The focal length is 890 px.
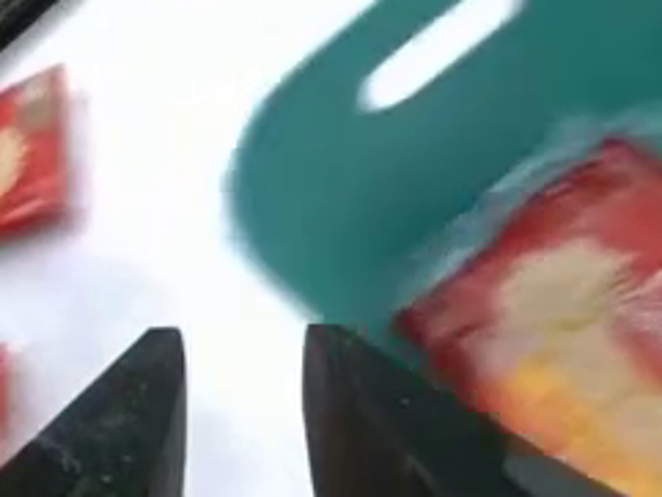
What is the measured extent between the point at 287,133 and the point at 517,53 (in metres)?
0.088

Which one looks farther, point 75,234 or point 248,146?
point 75,234

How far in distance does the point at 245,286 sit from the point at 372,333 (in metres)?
0.092

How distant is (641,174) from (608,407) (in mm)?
83

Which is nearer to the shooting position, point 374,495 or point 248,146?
point 374,495

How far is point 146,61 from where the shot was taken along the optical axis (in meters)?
0.487

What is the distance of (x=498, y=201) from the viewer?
359mm

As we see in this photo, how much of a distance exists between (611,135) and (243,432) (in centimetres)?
18.3

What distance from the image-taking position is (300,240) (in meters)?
0.299

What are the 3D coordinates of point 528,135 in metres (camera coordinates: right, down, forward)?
(0.070, -0.042, 0.346)

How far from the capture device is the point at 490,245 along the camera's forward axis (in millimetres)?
328

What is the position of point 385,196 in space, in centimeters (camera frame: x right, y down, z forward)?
(1.8, -1.9, 32.8)

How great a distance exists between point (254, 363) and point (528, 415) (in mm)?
131

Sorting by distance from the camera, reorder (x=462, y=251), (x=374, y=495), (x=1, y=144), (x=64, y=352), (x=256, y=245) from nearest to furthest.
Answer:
(x=374, y=495), (x=256, y=245), (x=462, y=251), (x=64, y=352), (x=1, y=144)

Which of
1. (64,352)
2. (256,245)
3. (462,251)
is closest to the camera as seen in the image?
(256,245)

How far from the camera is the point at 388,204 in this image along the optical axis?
1.086 feet

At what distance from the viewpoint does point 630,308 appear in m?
0.305

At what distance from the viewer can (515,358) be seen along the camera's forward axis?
0.302 meters

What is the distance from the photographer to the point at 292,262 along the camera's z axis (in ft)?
0.958

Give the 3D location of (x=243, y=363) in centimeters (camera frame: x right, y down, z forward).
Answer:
(-3.9, 5.0, 38.6)

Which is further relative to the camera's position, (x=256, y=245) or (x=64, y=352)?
(x=64, y=352)

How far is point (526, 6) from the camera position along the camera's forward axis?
1.008ft

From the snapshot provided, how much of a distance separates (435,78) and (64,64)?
284 mm
